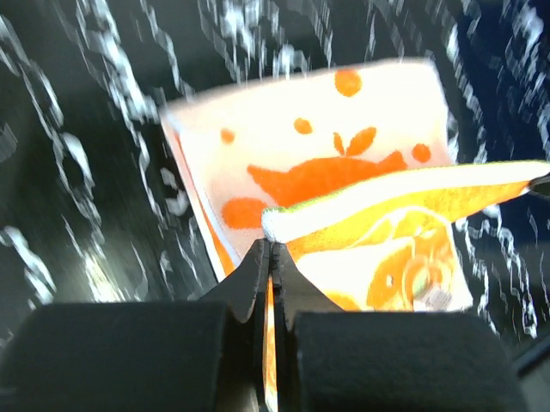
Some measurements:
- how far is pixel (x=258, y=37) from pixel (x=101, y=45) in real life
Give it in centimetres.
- 11.9 centimeters
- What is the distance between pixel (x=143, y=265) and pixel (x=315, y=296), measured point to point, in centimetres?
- 20.1 centimeters
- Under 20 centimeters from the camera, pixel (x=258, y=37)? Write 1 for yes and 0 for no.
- 0
